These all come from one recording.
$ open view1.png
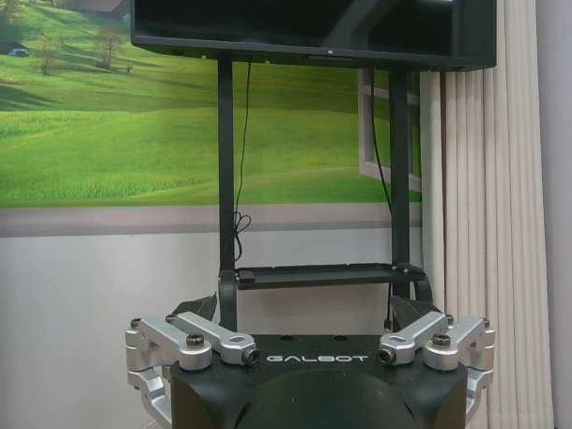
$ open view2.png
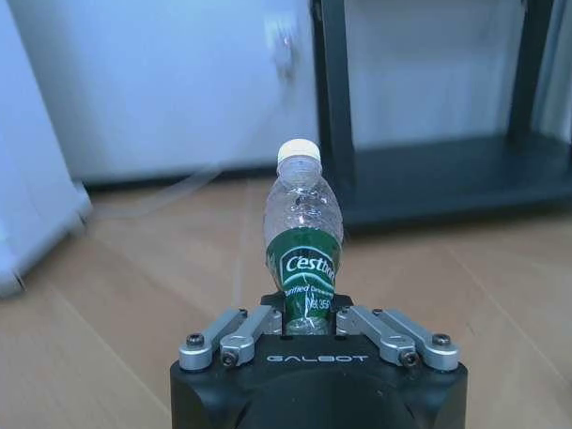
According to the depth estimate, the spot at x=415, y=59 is 1.00 metres from the camera.
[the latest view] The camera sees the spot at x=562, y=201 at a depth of 0.69 metres.
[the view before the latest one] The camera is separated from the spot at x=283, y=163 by 1.18 metres.
